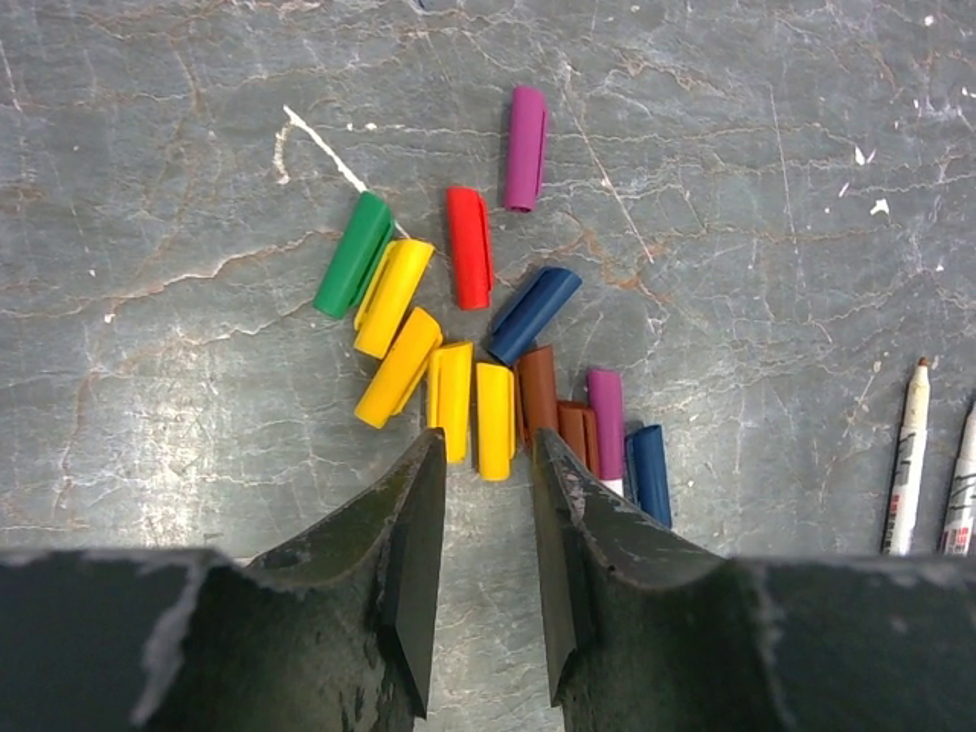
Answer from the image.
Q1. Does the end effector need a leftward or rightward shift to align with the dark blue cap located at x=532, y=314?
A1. right

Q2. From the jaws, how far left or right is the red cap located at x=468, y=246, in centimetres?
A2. 0.7 cm left

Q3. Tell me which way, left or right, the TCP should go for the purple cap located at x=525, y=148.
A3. right

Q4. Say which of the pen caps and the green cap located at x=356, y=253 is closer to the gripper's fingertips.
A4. the pen caps

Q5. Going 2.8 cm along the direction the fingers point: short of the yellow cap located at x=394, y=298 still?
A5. yes

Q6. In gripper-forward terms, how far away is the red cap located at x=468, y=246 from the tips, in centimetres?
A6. 8.0 cm

